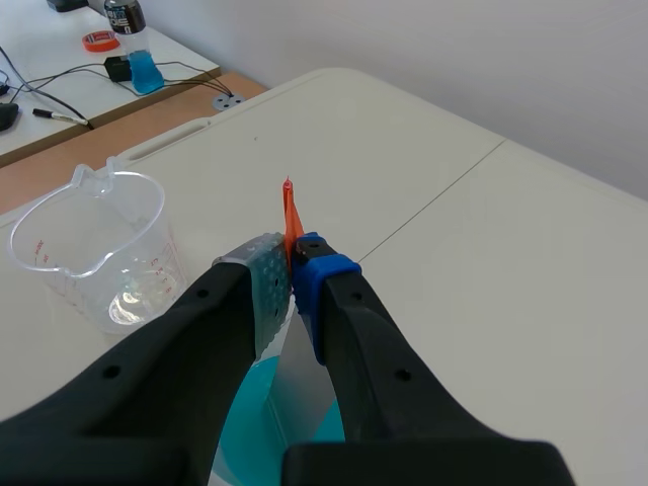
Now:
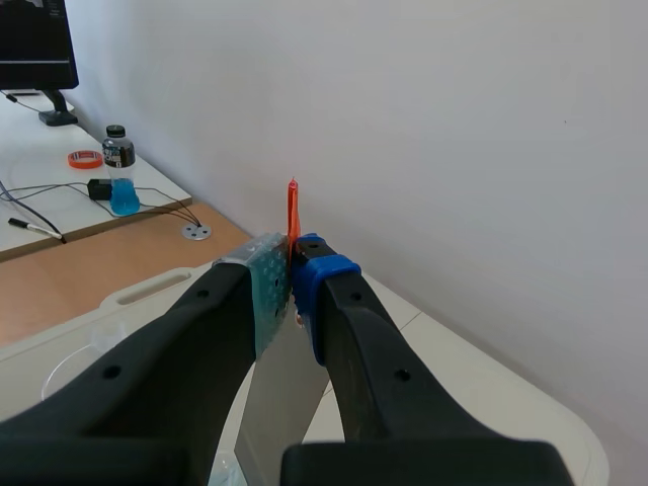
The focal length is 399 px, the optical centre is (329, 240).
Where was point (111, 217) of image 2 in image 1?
[136, 96]
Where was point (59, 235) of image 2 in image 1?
[84, 121]
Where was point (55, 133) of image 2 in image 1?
[68, 18]
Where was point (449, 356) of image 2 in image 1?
[548, 190]
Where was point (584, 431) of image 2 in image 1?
out of view
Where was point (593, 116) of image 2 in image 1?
out of view
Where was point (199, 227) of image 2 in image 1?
[232, 97]
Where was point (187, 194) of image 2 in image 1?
[215, 64]
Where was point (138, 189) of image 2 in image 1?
[159, 64]
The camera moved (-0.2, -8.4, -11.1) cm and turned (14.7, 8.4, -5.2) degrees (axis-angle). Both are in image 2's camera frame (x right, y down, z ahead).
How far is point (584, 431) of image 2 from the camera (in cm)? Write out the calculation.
Match in image 1: out of view, so can't triangulate
Estimated depth: about 47.5 cm
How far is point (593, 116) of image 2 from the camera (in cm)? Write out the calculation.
Match in image 1: out of view, so can't triangulate
Estimated depth: about 49.3 cm
